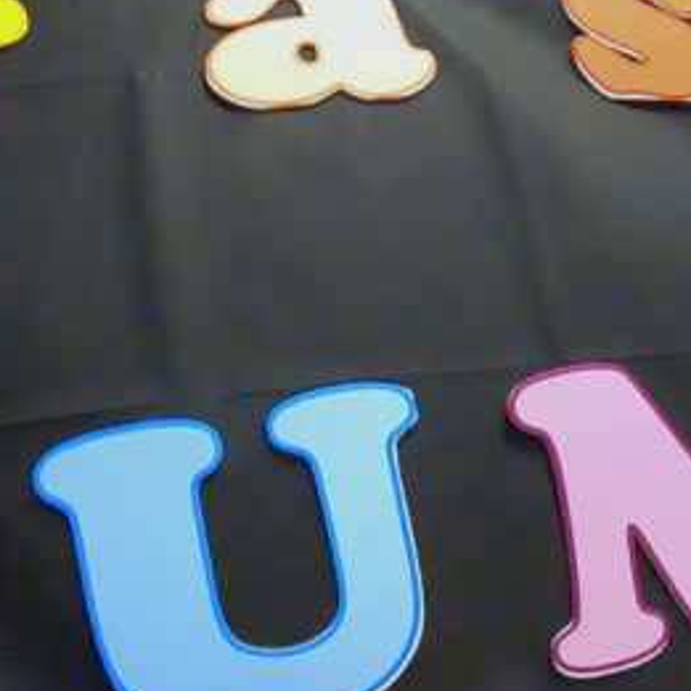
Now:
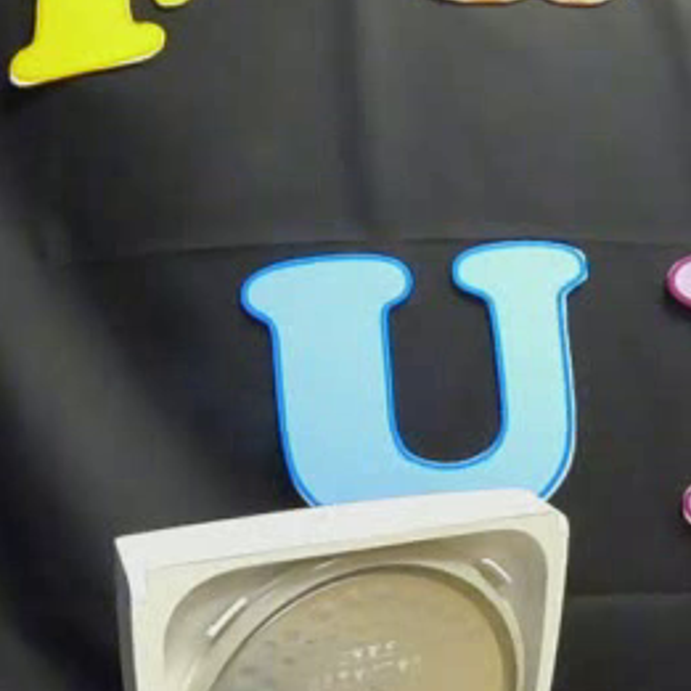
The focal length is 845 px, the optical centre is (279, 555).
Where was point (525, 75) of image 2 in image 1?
[334, 187]
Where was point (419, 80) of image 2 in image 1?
[218, 205]
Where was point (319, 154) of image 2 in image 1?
[109, 303]
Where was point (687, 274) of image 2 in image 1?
[527, 399]
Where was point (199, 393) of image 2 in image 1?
[0, 595]
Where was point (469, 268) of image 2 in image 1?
[287, 423]
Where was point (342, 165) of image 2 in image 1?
[136, 313]
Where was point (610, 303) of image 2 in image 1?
[446, 444]
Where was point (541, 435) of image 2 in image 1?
[385, 605]
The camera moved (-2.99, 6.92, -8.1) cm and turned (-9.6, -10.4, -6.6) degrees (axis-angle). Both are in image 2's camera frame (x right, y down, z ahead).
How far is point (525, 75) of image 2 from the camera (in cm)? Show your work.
Match in image 1: (334, 187)
Lens distortion: too large to triangulate
Estimated depth ~ 71.7 cm
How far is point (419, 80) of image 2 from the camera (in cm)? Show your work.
Match in image 1: (218, 205)
Lens distortion: too large to triangulate
Estimated depth ~ 73.5 cm
